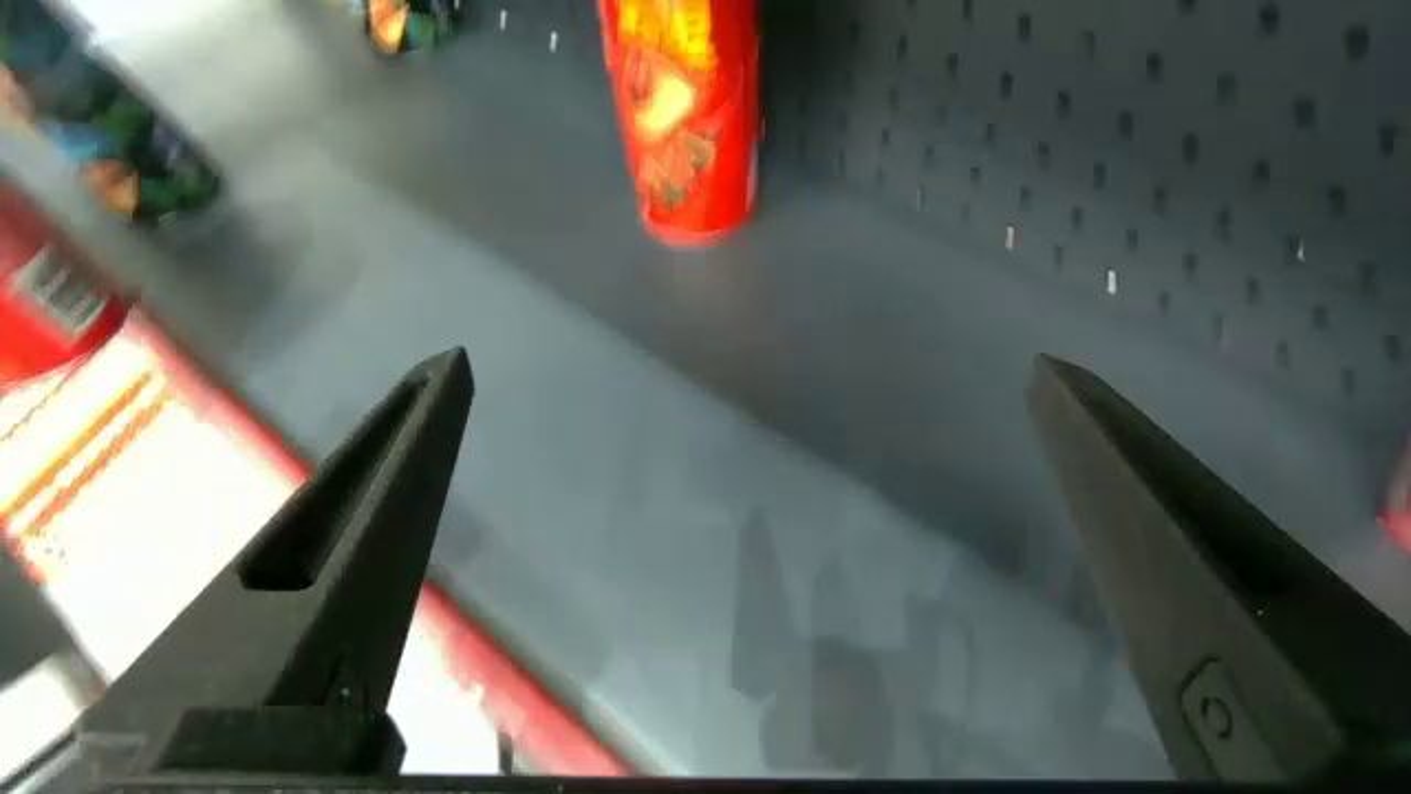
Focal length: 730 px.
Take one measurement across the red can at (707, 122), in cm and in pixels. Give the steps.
Real size ≈ 6.8 cm
Opposite edges: (620, 122), (759, 122)
Apparent size = 759 - 620 = 139 px
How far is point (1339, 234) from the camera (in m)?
0.294
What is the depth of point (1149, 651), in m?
0.089
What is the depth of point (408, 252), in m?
0.426
